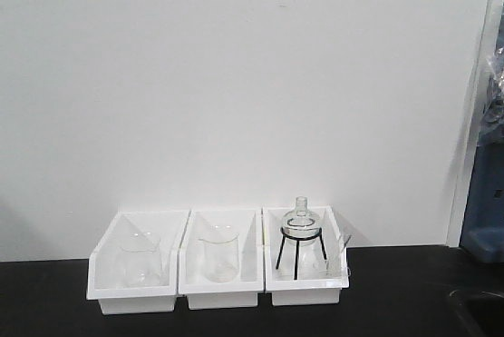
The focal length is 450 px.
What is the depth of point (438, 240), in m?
1.075
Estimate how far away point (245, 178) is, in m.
0.972
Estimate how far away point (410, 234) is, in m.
1.057
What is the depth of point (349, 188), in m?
0.997
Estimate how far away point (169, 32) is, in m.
0.849
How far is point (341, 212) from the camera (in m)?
1.023
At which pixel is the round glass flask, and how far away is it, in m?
(296, 223), 0.888 m
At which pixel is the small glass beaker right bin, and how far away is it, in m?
(337, 254), 0.838 m
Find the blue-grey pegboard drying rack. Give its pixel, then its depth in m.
(500, 225), 1.046 m
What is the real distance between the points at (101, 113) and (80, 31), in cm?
15.5
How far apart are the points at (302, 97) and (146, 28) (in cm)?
32.4
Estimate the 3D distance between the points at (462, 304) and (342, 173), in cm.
36.8
